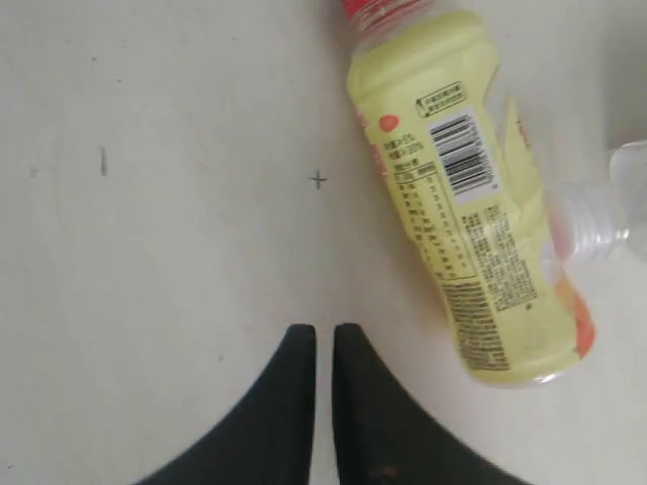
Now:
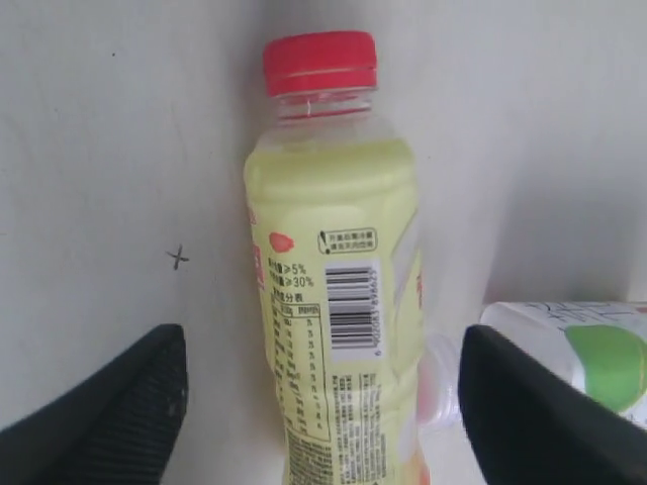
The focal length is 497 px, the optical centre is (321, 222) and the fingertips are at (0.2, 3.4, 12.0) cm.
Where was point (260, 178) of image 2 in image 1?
[359, 79]
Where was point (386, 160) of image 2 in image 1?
[454, 23]
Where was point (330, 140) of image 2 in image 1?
[405, 26]
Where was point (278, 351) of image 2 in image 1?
[413, 218]
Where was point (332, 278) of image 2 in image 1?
[437, 136]
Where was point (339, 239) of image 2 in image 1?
[433, 100]
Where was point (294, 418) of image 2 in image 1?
[442, 268]
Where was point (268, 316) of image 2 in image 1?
[397, 196]
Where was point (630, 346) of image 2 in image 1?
out of view
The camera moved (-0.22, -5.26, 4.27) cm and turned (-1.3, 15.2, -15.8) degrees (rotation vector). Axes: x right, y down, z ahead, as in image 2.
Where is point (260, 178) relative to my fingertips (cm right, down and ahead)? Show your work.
In image 1: (359, 79)
Lens distortion: small
With the camera's turn undone = (359, 79) rotated by (1.3, -15.2, 15.8) degrees = (267, 64)
Parallax in y = 64 - 178 = -114 px
Pixels from centre = 64 - 222 = -158 px
Depth = (focal length × move down - pixels from centre × move ahead) / parallax = (497 × (-5.26) - (-158) × 4.27) / (-114) = (-2614.22 - (-674.66)) / (-114) = -1939.56 / (-114) = 17.0 cm
Right of the camera = (x - centre x) × depth / focal length = (260 - 321) × 17.0 / 497 = -2.1 cm
Down from the camera = (y - centre y) × depth / focal length = (178 - 222) × 17.0 / 497 = -1.5 cm
Offset = (right, down, depth) - fingertips = (-2.1, -1.5, 17.0) - (0.2, 3.4, 12.0) = (-2.3, -4.9, 5.0) cm
Would closing now pinch that exact spot? no
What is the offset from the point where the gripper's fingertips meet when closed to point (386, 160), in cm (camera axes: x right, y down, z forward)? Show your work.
In image 1: (454, 23)
Lens distortion: small
With the camera's turn undone = (454, 23) rotated by (1.3, -15.2, 15.8) degrees = (369, 44)
Parallax in y = 44 - 160 = -116 px
Pixels from centre = 44 - 222 = -178 px
Depth = (focal length × move down - pixels from centre × move ahead) / parallax = (497 × (-5.26) - (-178) × 4.27) / (-116) = (-2614.22 - (-760.06)) / (-116) = -1854.16 / (-116) = 16.0 cm
Right of the camera = (x - centre x) × depth / focal length = (386 - 321) × 16.0 / 497 = 2.1 cm
Down from the camera = (y - centre y) × depth / focal length = (160 - 222) × 16.0 / 497 = -2.0 cm
Offset = (right, down, depth) - fingertips = (2.1, -2.0, 16.0) - (0.2, 3.4, 12.0) = (1.9, -5.4, 4.0) cm
Would closing now pinch that exact spot? no
